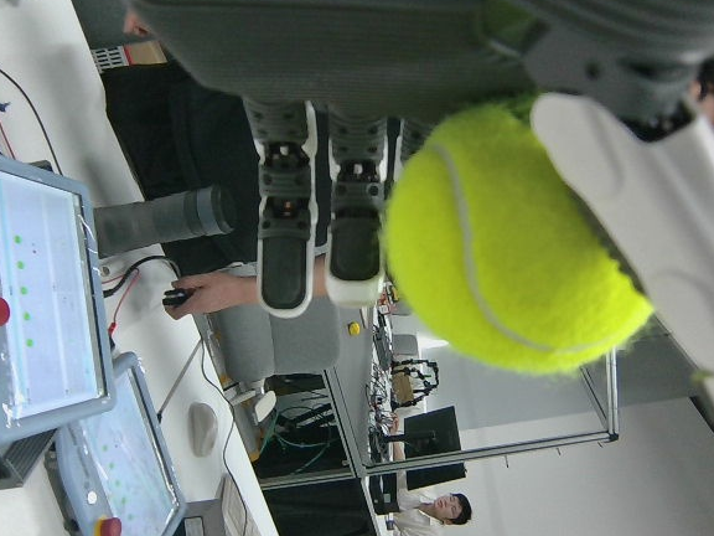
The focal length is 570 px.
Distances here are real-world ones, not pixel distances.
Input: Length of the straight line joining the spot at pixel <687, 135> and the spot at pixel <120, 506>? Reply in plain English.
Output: I get 80 cm.
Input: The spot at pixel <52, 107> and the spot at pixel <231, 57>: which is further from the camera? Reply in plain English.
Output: the spot at pixel <52, 107>
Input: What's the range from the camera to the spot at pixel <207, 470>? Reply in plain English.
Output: 106 cm, roughly.
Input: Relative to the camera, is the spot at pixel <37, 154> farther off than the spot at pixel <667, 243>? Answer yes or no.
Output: Yes
